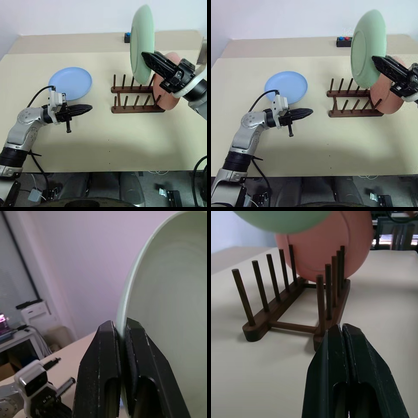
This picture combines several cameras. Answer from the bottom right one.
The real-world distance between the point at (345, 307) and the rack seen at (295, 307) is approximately 9.2 centimeters.
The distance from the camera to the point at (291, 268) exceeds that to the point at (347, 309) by 5.4 centimeters.
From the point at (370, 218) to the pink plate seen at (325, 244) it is 8.6 centimeters.
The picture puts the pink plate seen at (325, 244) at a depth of 31.0 centimeters.
